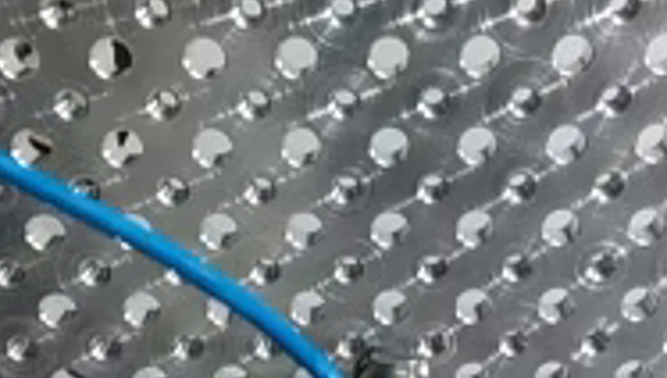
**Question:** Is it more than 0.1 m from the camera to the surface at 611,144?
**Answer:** Yes.

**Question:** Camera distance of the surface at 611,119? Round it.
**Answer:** About 0.24 m.

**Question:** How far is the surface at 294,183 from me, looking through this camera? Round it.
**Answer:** About 0.25 m.

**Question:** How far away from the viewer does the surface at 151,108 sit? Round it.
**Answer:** About 0.25 m.

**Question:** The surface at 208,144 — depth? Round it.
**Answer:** About 0.25 m.

